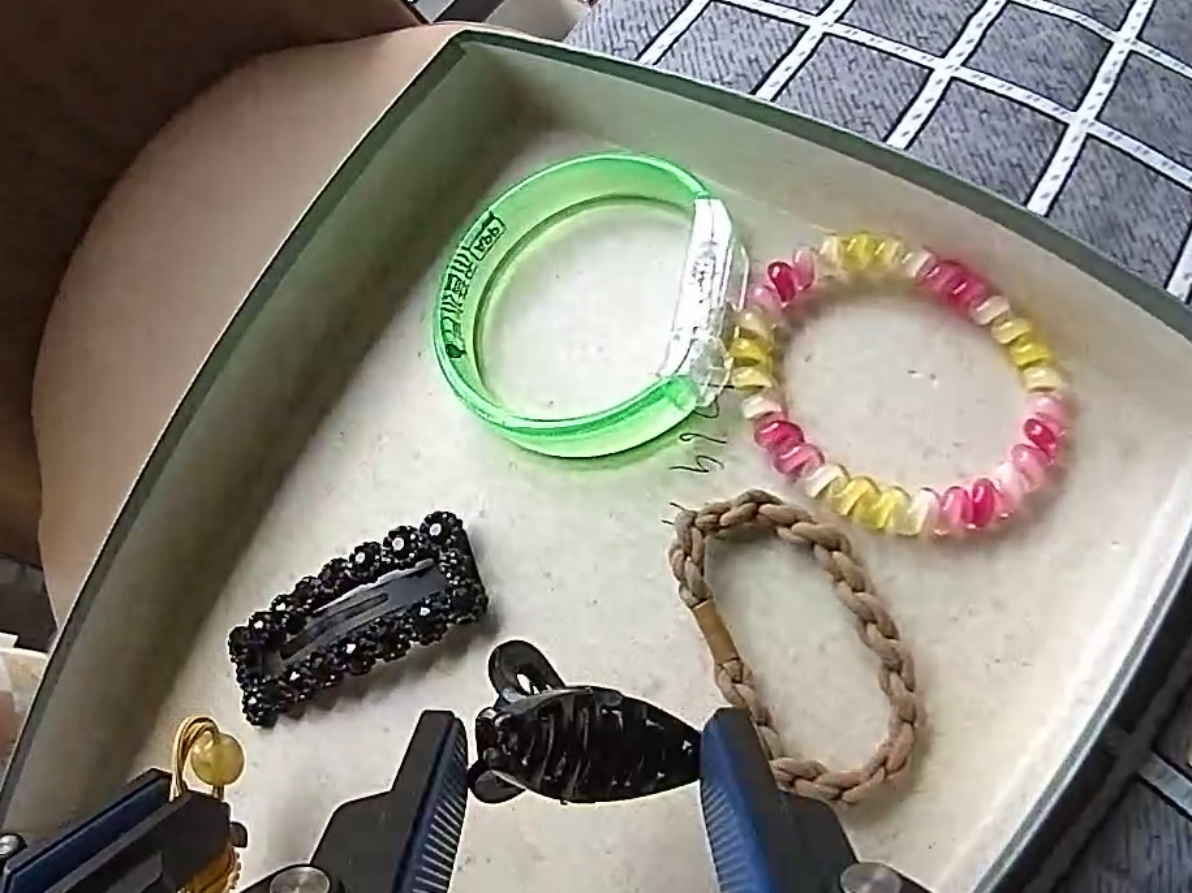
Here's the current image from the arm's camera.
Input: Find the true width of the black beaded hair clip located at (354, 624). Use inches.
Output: 1.1 inches
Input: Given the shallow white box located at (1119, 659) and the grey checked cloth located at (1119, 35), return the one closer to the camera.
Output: The shallow white box
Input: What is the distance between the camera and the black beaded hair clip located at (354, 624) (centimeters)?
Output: 18.3 centimeters
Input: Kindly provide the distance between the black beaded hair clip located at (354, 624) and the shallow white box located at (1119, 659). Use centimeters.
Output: 16.0 centimeters
